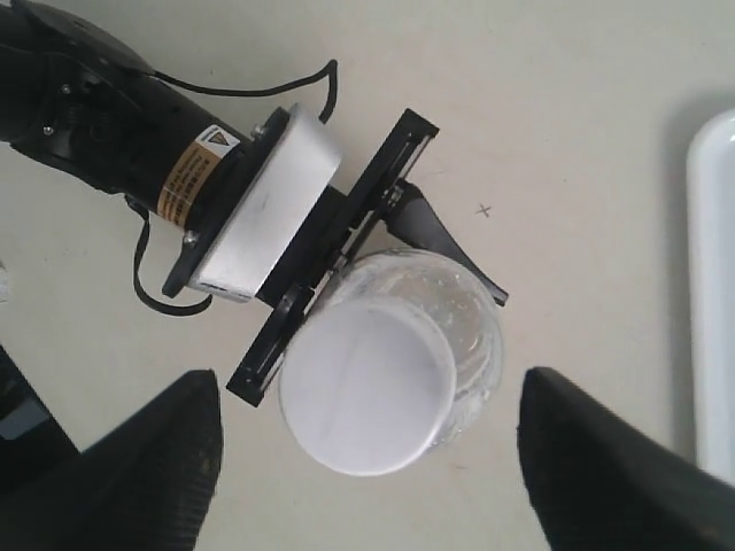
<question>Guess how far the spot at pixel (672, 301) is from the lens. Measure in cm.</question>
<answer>32.6 cm</answer>
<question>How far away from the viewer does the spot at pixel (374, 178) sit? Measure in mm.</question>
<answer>265 mm</answer>
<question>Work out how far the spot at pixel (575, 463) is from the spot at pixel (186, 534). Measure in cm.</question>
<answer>6.8 cm</answer>
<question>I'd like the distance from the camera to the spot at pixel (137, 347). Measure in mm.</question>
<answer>395 mm</answer>
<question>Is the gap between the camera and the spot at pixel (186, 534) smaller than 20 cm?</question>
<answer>yes</answer>
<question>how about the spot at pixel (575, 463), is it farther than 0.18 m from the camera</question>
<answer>no</answer>
